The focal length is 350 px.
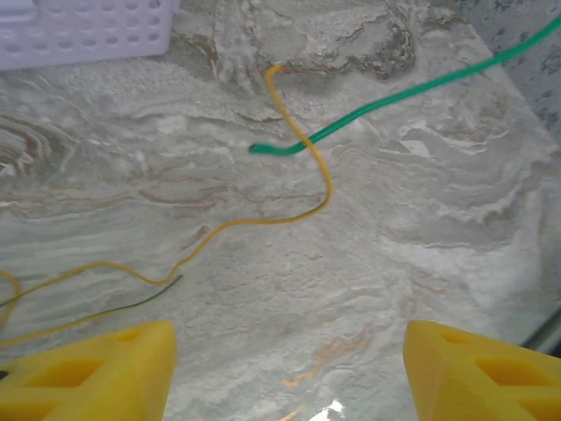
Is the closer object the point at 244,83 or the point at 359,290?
the point at 359,290

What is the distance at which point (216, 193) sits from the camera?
0.26 metres

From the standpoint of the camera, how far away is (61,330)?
19.3 centimetres

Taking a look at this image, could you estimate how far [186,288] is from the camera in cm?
22.4

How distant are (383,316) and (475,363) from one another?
207mm

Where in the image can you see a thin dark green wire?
[147,300]

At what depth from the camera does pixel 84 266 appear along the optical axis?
20.9 centimetres

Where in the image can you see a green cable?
[386, 101]

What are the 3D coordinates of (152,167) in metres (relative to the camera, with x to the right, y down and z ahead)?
(-0.095, -0.031, 0.246)

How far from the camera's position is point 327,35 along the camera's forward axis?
0.36 metres

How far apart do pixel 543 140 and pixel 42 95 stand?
0.53 m

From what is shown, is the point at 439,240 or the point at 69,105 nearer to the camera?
the point at 69,105

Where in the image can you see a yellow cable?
(313,149)

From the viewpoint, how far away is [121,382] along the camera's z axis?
6.6 centimetres

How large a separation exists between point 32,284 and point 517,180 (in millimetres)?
454

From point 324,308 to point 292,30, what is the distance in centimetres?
27.3

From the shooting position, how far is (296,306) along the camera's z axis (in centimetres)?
24.5

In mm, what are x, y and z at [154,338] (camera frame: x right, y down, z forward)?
(-31, 30, 81)

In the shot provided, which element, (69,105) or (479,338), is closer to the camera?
(479,338)

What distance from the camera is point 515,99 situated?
442 mm
